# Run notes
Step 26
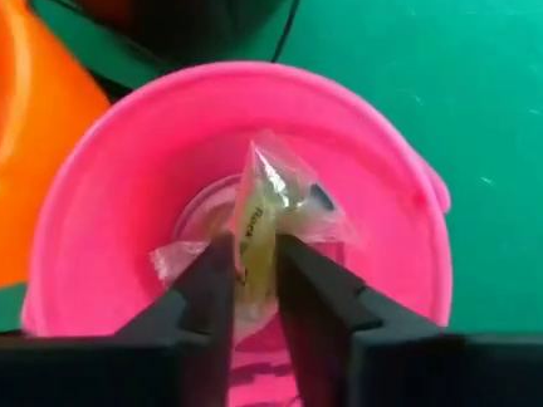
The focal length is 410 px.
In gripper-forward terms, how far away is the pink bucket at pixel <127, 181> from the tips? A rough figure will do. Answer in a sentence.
The axial distance from the jaws to the pink bucket at pixel <127, 181> is 8 cm.
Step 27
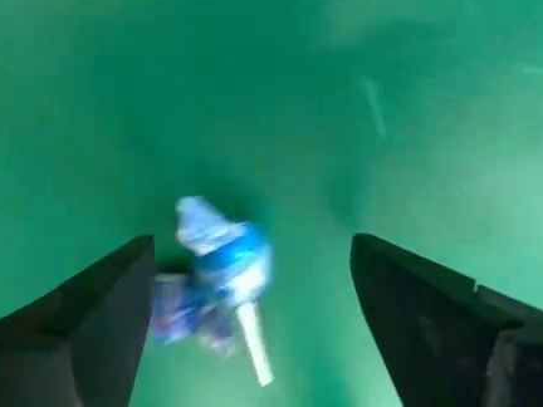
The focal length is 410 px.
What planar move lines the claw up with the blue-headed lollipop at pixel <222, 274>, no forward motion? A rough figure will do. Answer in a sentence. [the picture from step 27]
Getting the TCP in line with the blue-headed lollipop at pixel <222, 274> takes 1 cm left and 1 cm down.
